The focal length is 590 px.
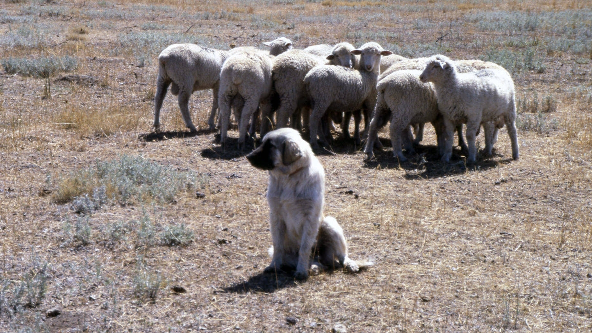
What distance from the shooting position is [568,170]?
940 cm

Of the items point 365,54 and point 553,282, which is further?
point 365,54

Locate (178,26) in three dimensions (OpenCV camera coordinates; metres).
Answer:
(-5.02, -5.97, 25.15)

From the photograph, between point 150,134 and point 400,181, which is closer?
point 400,181

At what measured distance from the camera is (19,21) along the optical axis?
2416 centimetres

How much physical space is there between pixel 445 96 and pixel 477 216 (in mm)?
2752

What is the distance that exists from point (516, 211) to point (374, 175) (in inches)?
90.8

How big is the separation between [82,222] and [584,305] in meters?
5.15

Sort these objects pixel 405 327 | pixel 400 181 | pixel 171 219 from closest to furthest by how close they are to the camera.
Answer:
1. pixel 405 327
2. pixel 171 219
3. pixel 400 181

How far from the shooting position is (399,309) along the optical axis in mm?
5110

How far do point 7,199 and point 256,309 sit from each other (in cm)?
423

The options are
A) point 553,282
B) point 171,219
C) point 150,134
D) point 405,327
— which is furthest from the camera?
point 150,134

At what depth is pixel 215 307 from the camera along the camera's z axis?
5.04 m

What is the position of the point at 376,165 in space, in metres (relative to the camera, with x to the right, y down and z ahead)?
(1.37, -0.02, 10.01)

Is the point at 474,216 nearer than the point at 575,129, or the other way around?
the point at 474,216

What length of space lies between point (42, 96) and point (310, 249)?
9662 mm

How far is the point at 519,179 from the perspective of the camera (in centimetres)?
913

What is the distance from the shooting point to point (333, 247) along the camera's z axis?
19.4 ft

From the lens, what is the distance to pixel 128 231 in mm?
6516

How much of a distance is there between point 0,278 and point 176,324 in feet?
6.10

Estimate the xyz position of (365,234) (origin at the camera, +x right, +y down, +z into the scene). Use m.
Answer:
(0.83, 0.81, 7.01)

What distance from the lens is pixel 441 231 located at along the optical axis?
7.11 meters

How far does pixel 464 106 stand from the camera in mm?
9683
